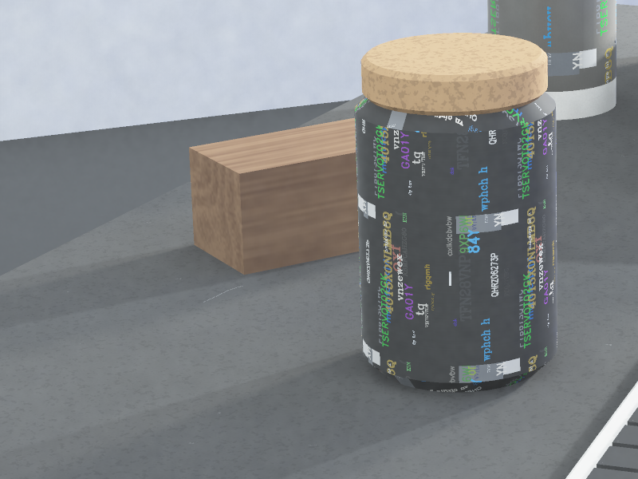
Q: how far away is the jar at x=457, y=211 from the camera in this shot
A: roughly 887 mm
Q: From this vantage point, how far off is the point at x=226, y=220?
A: roughly 1059 mm
Q: Pick the farther one: the point at x=173, y=343 or the point at x=148, y=168.
A: the point at x=148, y=168
Q: Find the distance between the point at x=298, y=235 and the camera.
A: roughly 1060 mm
Q: Give an estimate of the distance between the jar at x=457, y=211 and the point at x=504, y=184.
A: roughly 19 mm
Q: Not the pixel distance, the real one: how far is the point at x=298, y=235 from the point at x=576, y=53?
A: roughly 261 mm
Q: What's the distance between the point at x=173, y=343 and the point at x=148, y=168?
A: roughly 3538 mm
Q: distance camera the point at x=576, y=53
A: roughly 1259 mm
